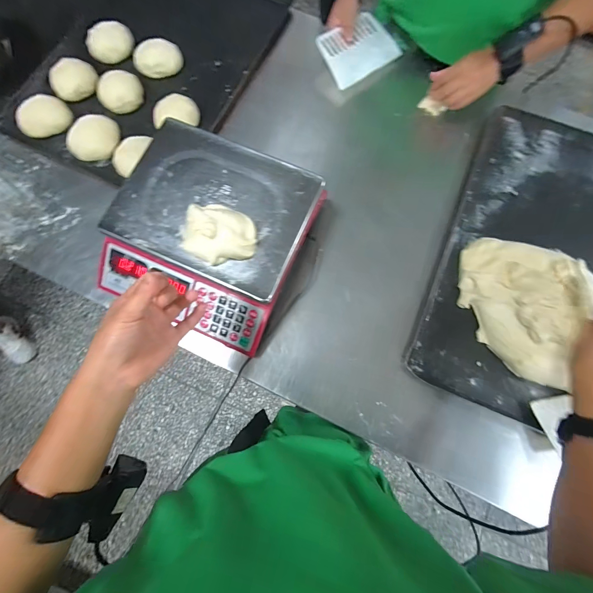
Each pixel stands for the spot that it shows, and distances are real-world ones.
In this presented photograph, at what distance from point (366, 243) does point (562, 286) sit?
31.3 cm

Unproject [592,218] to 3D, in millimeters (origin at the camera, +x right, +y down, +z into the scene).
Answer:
(568, -150, 574)

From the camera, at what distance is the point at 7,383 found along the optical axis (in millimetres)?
1271

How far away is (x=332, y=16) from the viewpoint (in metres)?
0.633

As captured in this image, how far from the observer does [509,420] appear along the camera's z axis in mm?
512

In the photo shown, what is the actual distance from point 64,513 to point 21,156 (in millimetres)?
706

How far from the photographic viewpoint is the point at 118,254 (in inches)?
19.41

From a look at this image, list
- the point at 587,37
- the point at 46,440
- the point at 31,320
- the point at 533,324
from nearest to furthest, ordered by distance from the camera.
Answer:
the point at 46,440 → the point at 533,324 → the point at 31,320 → the point at 587,37

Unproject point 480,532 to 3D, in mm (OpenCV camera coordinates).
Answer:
(702, 899, 1140)

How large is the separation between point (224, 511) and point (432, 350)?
15.83 inches

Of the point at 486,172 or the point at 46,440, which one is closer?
the point at 46,440

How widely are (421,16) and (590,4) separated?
0.281 metres

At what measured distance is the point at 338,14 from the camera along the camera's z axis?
2.066 ft

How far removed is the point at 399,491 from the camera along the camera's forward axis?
116.7cm

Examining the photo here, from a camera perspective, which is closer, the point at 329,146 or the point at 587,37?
the point at 329,146

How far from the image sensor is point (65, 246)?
1.870 ft

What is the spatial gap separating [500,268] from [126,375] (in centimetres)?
56.3

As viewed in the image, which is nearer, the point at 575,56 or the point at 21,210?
the point at 21,210

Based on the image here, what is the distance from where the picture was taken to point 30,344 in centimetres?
128.8

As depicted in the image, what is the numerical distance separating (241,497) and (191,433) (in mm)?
1063

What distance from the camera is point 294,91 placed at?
2.198ft

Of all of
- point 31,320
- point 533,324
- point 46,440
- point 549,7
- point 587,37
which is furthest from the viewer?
point 587,37

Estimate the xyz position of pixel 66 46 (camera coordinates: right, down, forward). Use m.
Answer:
(-0.525, -0.572, 0.683)
